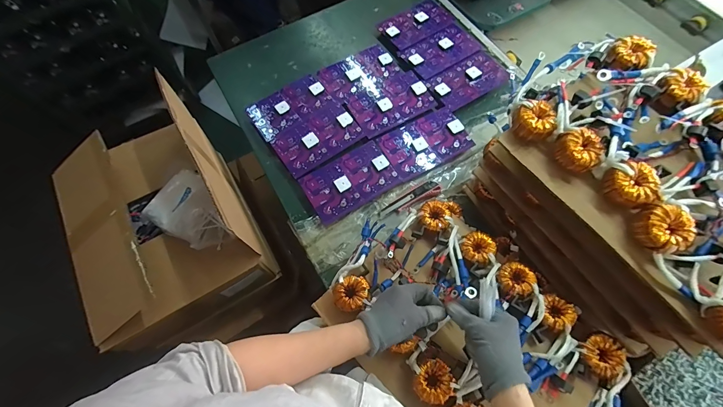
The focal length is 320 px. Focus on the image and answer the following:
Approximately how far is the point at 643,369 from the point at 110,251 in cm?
96.1

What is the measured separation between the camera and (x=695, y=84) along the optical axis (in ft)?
1.59

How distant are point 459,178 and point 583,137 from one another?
30.4 cm

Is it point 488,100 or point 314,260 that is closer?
point 314,260

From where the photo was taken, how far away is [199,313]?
69.8 cm

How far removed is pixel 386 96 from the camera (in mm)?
799

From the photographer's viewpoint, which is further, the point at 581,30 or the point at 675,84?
the point at 581,30

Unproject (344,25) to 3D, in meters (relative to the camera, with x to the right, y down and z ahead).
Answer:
(-0.051, -0.528, 0.946)

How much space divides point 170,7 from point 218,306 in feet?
6.24

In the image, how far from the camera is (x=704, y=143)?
45.2 cm

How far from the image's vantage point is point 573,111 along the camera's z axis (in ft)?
1.61

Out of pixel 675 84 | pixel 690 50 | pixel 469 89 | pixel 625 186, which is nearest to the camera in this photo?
pixel 625 186

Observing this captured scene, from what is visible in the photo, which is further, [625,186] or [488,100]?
[488,100]

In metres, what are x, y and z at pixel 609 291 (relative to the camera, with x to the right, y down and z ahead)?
(0.390, 0.139, 0.503)

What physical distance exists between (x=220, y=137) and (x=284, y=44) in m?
1.21

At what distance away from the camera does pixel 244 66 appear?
2.967 feet

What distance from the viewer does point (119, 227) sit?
1.950 ft

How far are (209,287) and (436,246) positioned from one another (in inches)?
17.45

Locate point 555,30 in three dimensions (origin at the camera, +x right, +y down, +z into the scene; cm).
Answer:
(60.7, -54.2, 100.2)

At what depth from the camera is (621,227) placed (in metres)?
0.44

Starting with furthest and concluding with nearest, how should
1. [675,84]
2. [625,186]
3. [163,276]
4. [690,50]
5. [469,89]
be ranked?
[690,50]
[469,89]
[163,276]
[675,84]
[625,186]

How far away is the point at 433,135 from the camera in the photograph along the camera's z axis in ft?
2.48

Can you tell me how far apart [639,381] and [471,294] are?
0.34m
